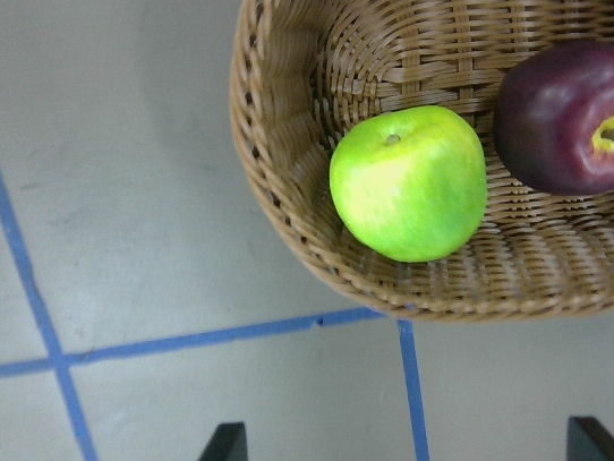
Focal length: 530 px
the red apple at [580, 111] side-to-side offset from the gripper axis:
Right by 88 mm.
the red apple at [580, 111] distance along gripper axis:
98 mm.
Hand cam up/down from the gripper axis for the red apple at [580, 111]:
Up.
